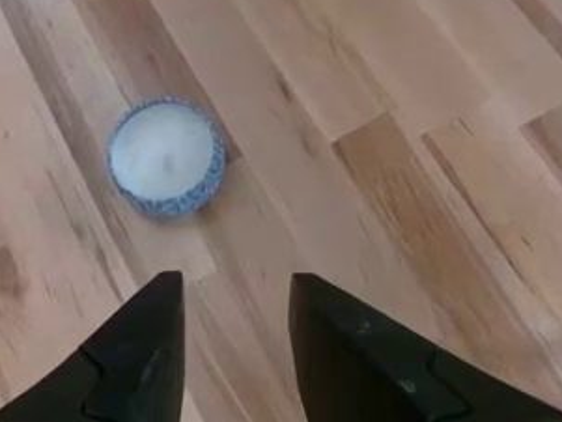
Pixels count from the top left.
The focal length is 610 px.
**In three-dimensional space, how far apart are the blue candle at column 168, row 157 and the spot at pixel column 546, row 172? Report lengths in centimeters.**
20 cm

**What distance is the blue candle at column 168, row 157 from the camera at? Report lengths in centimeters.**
32 cm

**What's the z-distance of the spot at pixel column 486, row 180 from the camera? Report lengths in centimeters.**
34 cm

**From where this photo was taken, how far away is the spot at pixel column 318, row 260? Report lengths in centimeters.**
33 cm

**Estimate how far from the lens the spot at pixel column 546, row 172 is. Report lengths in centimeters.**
34 cm

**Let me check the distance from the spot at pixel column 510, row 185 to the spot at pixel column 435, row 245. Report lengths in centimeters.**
5 cm

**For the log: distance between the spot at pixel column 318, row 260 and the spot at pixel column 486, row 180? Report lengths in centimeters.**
10 cm

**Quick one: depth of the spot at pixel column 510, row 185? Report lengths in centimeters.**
34 cm

